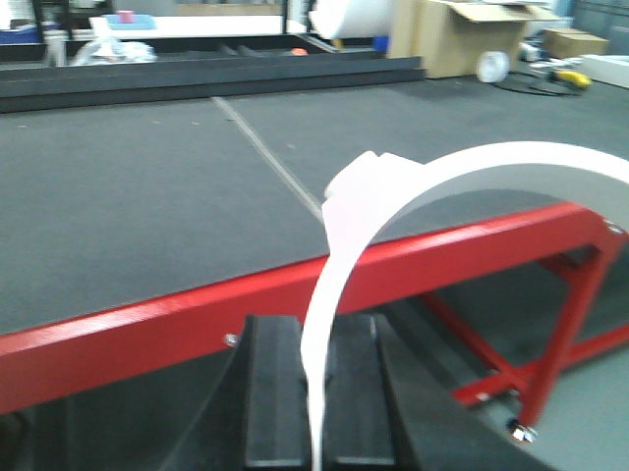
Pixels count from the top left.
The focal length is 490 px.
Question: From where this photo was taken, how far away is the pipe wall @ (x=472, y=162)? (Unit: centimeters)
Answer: 14.0cm

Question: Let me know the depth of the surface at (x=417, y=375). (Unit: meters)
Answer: 0.091m

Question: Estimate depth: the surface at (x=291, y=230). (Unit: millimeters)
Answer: 817mm

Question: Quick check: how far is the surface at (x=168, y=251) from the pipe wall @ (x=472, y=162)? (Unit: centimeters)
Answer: 66.6cm

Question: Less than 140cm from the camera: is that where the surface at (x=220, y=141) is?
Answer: yes

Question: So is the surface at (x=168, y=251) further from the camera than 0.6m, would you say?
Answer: yes

